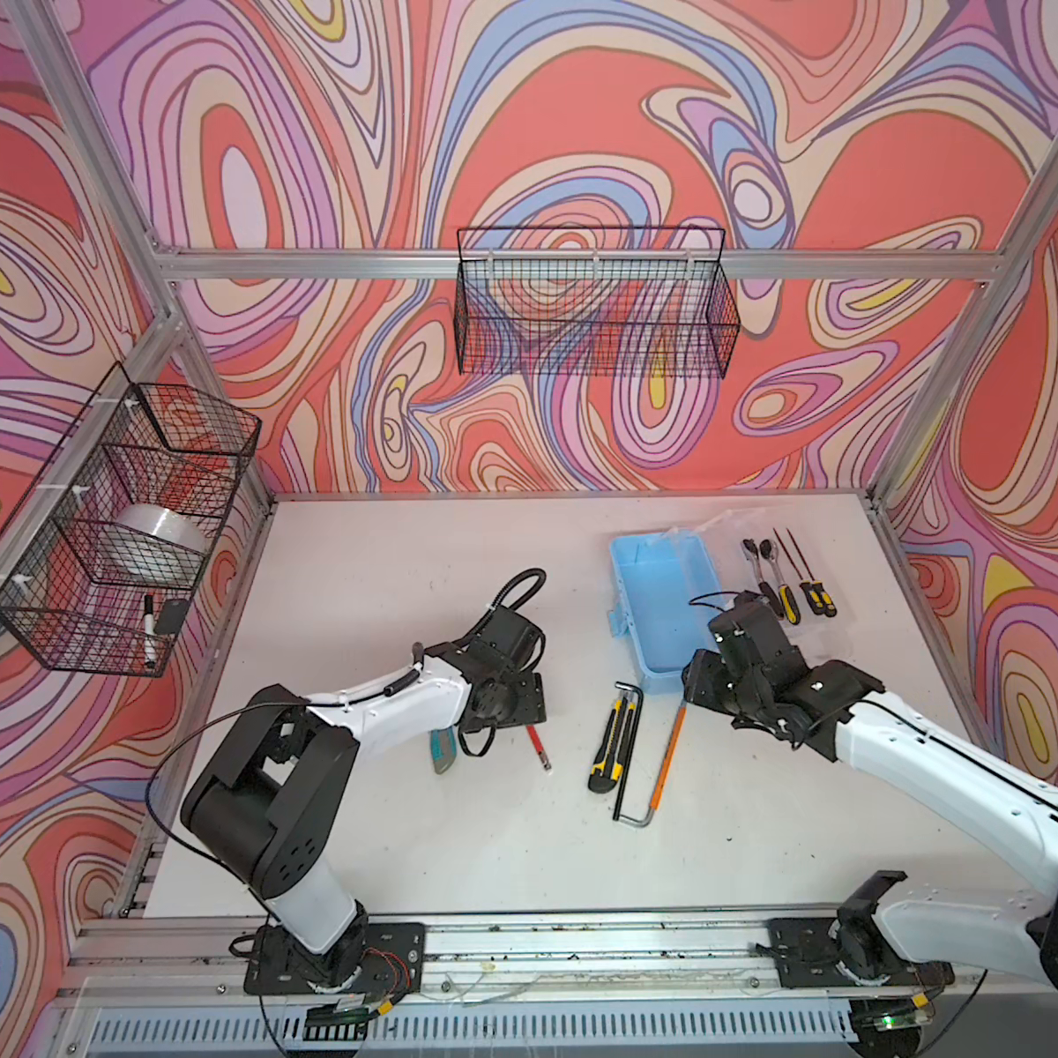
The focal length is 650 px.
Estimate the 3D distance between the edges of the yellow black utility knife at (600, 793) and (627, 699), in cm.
13.8
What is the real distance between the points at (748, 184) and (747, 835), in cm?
87.2
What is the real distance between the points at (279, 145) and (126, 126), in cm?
18.0
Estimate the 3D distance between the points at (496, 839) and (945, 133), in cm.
107.6
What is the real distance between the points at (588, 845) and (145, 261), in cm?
98.6
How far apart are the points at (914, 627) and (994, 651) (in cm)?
11.8
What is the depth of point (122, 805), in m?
0.851
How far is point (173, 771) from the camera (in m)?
0.938
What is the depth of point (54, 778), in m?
0.737
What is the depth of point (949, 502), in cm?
108.2
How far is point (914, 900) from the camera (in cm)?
61.6
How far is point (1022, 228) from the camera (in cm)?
88.5
